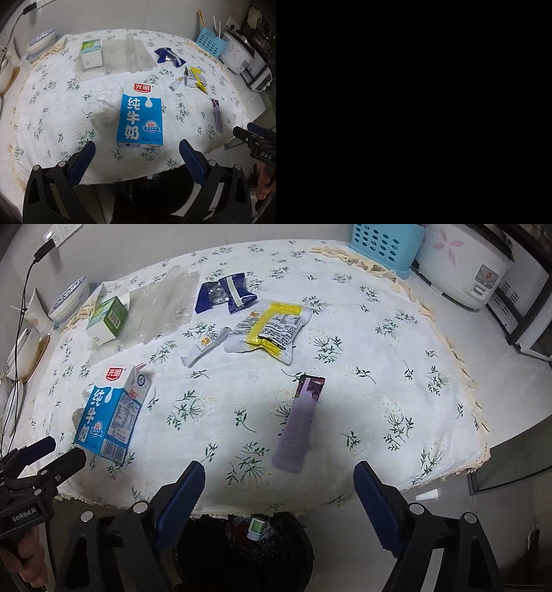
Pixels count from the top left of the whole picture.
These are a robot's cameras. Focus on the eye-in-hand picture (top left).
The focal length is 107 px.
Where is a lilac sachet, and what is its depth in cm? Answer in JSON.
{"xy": [217, 115], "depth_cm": 23.4}
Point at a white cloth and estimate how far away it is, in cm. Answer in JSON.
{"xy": [52, 106], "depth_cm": 18.2}
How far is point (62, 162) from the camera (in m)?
0.064
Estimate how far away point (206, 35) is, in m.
0.342
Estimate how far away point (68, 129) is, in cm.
17.0
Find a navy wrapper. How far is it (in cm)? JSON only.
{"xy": [168, 55], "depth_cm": 29.3}
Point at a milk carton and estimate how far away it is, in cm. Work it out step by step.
Pixel: (140, 115)
Edges: (120, 113), (162, 117)
Size in pixels = sqrt((162 - 120)**2 + (117 - 113)**2) = 42 px
Physical size ~ 6.5 cm
Distance from the camera = focal length * physical size / size in pixels = 107 * 6.5 / 42 = 16.6 cm
